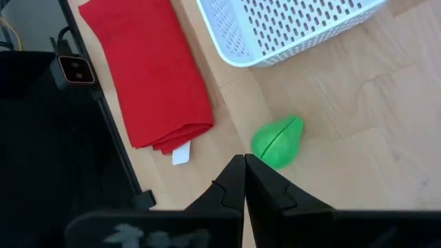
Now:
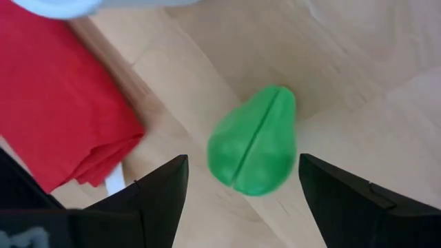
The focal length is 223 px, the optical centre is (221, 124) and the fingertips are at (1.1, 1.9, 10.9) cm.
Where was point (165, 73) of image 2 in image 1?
[236, 96]
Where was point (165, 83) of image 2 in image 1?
[234, 101]
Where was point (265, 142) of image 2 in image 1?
[282, 140]
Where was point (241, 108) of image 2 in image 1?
[272, 123]
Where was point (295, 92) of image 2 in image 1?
[305, 123]
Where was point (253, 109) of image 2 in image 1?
[279, 124]
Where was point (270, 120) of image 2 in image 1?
[288, 129]
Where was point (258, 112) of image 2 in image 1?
[282, 126]
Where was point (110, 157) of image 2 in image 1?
[185, 135]
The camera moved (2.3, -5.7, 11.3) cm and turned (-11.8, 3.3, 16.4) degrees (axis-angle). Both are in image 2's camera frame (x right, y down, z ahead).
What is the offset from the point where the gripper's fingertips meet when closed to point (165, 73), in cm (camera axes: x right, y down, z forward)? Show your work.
Same point in image 1: (236, 96)
Lens distortion: small
Corrected for the turn = (236, 96) rotated by (11.8, -3.3, -16.4) degrees = (208, 47)
Shift in x = 208 - 165 = 43 px
Pixels from centre = 208 - 221 = -13 px
Depth = (focal length × move right - pixels from centre × move ahead) / shift = (223 × 2.3 - (-13) × 11.3) / 43 = (512.9 - (-146.9)) / 43 = 659.8 / 43 = 15.3 cm
Right of the camera = (x - centre x) × depth / focal length = (165 - 221) × 15.3 / 223 = -3.8 cm
Down from the camera = (y - centre y) × depth / focal length = (73 - 124) × 15.3 / 223 = -3.5 cm
From the fingertips = (right, down, depth) - fingertips = (-3.8, -3.5, 15.3) - (1.1, 1.9, 10.9) = (-4.9, -5.4, 4.4) cm
Is that point where the fingertips would close? no
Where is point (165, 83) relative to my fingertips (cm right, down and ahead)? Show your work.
Same point in image 1: (234, 101)
Lens distortion: small
Corrected for the turn = (234, 101) rotated by (11.8, -3.3, -16.4) degrees = (207, 53)
Shift in x = 207 - 165 = 42 px
Pixels from centre = 207 - 221 = -14 px
Depth = (focal length × move right - pixels from centre × move ahead) / shift = (223 × 2.3 - (-14) × 11.3) / 42 = (512.9 - (-158.2)) / 42 = 671.1 / 42 = 16.0 cm
Right of the camera = (x - centre x) × depth / focal length = (165 - 221) × 16.0 / 223 = -4.0 cm
Down from the camera = (y - centre y) × depth / focal length = (83 - 124) × 16.0 / 223 = -2.9 cm
From the fingertips = (right, down, depth) - fingertips = (-4.0, -2.9, 16.0) - (1.1, 1.9, 10.9) = (-5.1, -4.8, 5.1) cm
Is that point where the fingertips would close? no
